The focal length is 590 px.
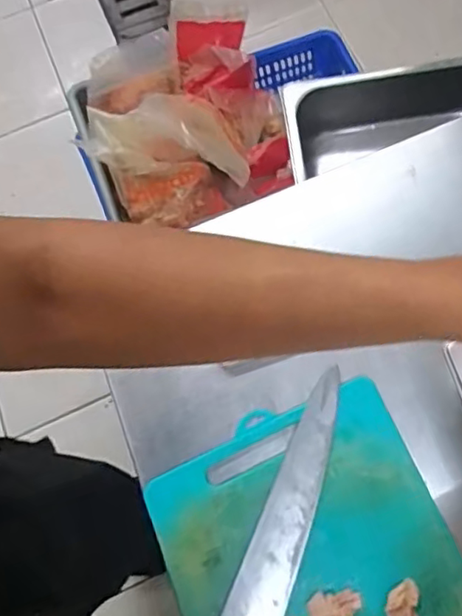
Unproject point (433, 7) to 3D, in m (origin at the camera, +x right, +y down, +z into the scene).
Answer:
(0.634, -0.946, 1.704)

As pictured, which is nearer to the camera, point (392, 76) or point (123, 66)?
point (392, 76)

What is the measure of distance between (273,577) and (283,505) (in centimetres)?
6.0

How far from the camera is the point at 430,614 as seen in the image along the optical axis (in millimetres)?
540

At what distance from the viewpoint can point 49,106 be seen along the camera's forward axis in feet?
6.914

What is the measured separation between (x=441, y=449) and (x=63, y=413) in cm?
105.8

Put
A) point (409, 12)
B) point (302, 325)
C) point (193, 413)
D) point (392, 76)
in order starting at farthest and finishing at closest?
point (409, 12), point (392, 76), point (193, 413), point (302, 325)

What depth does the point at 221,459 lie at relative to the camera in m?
0.606

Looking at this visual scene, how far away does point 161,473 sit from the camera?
0.611 metres

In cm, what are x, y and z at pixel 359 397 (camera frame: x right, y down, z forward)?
(12.8, 8.8, 58.9)

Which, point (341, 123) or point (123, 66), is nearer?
point (341, 123)

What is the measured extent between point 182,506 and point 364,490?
173 mm

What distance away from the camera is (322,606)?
548 mm

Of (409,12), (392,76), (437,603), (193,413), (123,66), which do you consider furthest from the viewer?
(409,12)

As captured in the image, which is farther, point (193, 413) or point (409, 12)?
point (409, 12)

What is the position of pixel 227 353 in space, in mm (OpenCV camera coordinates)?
(-1, 25, 346)

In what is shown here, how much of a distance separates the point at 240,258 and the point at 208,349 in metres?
0.058

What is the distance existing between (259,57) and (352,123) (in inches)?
19.67

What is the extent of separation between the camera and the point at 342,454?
583 mm

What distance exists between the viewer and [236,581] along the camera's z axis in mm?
572

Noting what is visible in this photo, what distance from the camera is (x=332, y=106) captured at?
0.789 meters

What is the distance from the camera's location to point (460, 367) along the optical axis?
0.504 metres

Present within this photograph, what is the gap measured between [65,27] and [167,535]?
68.22 inches
